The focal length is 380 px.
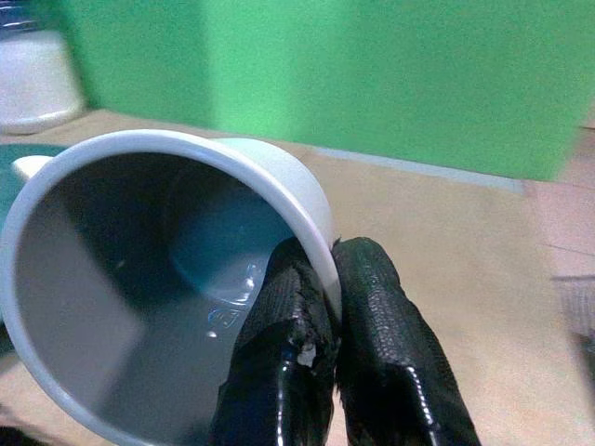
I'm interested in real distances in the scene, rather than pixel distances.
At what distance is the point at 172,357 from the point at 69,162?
0.229ft

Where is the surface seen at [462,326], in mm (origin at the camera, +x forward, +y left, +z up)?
(250, -108, -70)

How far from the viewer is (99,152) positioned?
0.233 feet

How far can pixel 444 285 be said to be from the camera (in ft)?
0.914

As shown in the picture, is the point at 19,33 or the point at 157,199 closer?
the point at 157,199

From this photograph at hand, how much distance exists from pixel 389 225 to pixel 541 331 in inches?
5.26

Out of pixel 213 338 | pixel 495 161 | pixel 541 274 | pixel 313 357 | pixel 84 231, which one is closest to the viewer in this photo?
pixel 313 357

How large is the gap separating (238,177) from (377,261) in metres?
0.032

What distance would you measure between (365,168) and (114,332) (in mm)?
333

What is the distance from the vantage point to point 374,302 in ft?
0.215

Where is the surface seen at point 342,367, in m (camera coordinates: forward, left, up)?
(0.066, -0.008, -0.025)

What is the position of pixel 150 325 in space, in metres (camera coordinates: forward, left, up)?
(0.122, 0.048, -0.034)

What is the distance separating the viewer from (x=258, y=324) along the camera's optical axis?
2.50 inches

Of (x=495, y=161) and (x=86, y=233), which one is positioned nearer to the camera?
(x=86, y=233)

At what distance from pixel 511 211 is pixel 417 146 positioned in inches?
4.29

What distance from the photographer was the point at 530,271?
294mm

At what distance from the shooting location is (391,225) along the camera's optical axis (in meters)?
0.331

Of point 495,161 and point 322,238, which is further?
point 495,161

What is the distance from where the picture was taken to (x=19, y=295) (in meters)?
0.079

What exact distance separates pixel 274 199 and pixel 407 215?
0.960 ft

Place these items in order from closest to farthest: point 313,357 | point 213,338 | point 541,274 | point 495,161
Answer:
point 313,357, point 213,338, point 541,274, point 495,161

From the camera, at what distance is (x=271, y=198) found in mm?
70

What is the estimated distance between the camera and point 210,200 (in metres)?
0.140
